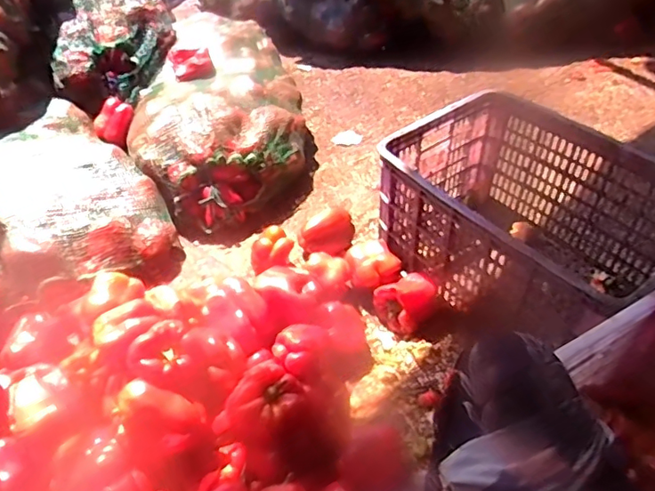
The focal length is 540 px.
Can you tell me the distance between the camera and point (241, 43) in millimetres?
1585

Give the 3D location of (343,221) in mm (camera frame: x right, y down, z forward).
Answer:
(38, -57, 1254)

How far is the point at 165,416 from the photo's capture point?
77.1cm

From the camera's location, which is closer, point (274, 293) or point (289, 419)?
point (289, 419)

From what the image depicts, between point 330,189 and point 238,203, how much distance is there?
0.935ft

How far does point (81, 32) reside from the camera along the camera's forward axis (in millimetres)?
1448

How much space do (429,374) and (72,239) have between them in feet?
2.534

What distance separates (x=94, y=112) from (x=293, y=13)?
0.875m

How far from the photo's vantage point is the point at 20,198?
113.7cm

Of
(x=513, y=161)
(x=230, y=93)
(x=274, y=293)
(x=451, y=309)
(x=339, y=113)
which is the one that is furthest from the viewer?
(x=339, y=113)

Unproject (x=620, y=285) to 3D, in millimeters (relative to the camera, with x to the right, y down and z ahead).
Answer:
(589, 80, 1103)

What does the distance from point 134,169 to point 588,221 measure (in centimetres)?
103.8

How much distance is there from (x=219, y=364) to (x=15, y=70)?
3.333 feet

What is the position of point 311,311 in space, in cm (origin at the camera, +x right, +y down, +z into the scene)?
(-3.0, 12.0, 97.4)

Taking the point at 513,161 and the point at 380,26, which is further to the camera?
the point at 380,26

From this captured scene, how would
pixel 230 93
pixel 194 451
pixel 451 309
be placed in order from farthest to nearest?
pixel 230 93 > pixel 451 309 > pixel 194 451

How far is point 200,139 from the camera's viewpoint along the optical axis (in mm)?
1263

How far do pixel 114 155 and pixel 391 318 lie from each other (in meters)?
0.779

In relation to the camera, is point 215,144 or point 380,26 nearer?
point 215,144

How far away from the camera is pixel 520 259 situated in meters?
0.880

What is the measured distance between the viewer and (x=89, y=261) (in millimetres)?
1098

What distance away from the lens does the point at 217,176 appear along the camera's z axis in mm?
1265

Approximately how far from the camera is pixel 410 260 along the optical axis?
1150 millimetres
